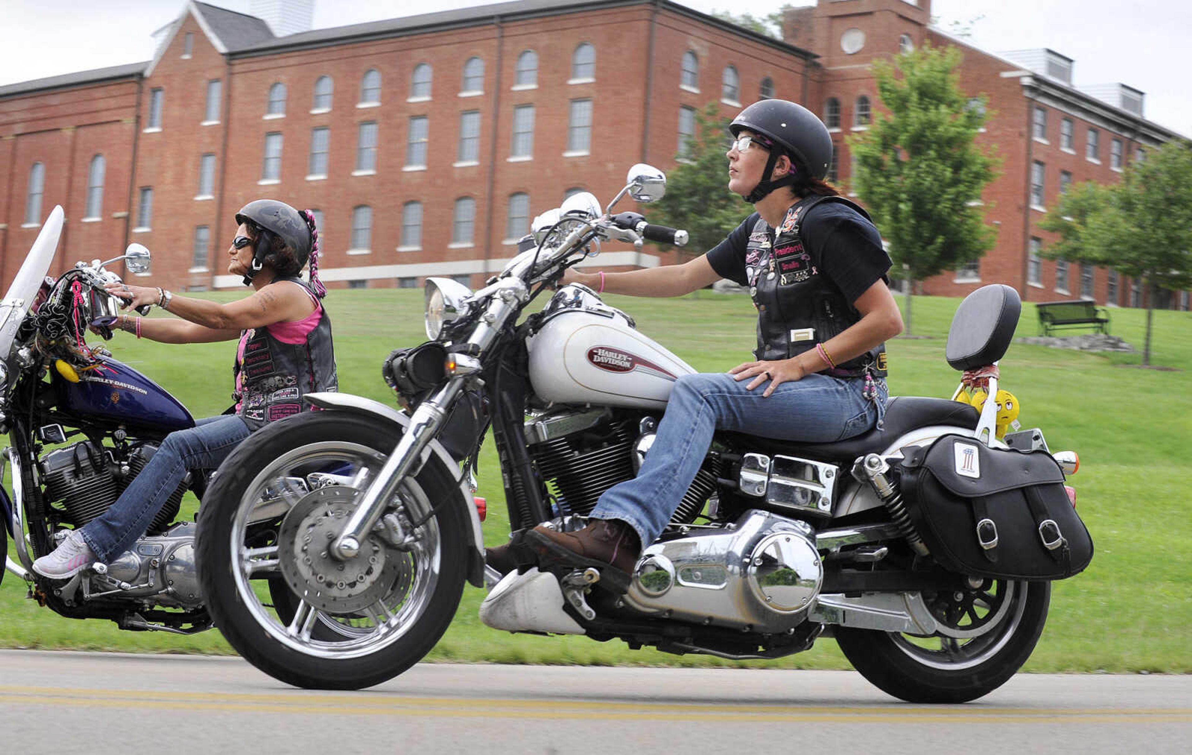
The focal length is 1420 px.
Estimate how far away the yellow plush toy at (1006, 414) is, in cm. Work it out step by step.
Edges: (1002, 390), (1003, 438)
Actual span ≈ 20.7 cm
Apparent span = √((1003 − 1002)² + (438 − 390)²) = 48 px
Distance = focal length × actual span / apparent span = 1420 × 20.7 / 48 = 612.4 cm
